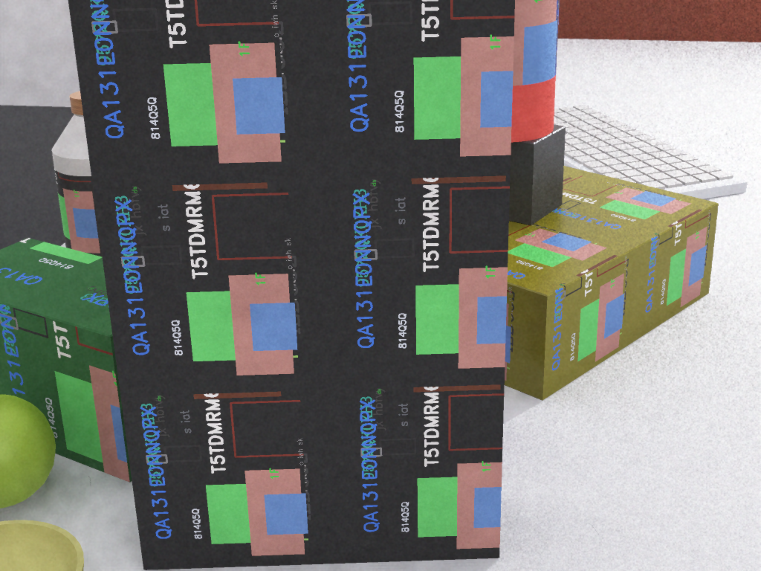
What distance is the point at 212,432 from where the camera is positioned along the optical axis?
548 millimetres

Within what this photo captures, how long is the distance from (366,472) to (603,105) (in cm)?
92.1

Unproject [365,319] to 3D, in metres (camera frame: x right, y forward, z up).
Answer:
(-0.007, 0.525, -0.016)

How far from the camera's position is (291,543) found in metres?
0.576

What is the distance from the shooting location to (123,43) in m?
0.470

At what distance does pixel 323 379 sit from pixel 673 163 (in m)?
0.677

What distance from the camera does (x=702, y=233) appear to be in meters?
0.837

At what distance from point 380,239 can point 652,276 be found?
34.6cm

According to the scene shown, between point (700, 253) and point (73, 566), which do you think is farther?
point (700, 253)

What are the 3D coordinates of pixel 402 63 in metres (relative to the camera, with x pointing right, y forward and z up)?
(0.009, 0.476, 0.094)

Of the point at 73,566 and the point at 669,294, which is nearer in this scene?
the point at 73,566

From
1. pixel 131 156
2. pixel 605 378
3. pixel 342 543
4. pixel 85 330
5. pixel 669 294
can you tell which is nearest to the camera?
pixel 131 156

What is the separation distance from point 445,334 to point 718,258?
0.482m

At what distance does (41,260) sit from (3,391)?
86mm

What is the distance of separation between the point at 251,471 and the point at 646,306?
36.1 cm

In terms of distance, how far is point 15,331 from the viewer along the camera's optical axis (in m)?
0.660

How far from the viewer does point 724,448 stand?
2.213 feet

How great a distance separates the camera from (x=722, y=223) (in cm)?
101.0

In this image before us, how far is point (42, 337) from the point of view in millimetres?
648

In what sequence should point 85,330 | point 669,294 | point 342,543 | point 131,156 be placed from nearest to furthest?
point 131,156, point 342,543, point 85,330, point 669,294

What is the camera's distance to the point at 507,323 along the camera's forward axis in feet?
2.393

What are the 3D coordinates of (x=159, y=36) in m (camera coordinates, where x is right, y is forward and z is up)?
(-0.092, 0.469, 0.104)

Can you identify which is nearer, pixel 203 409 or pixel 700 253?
pixel 203 409
